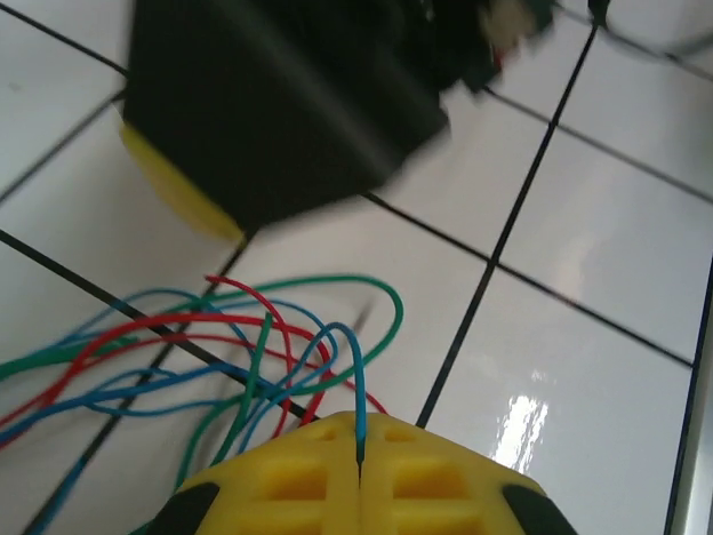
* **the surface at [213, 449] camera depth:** 161 millimeters.
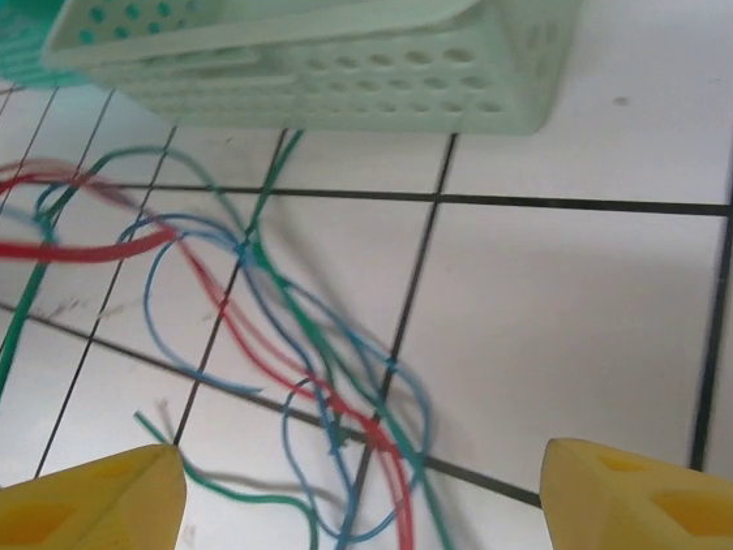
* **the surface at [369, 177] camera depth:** 235 millimeters.
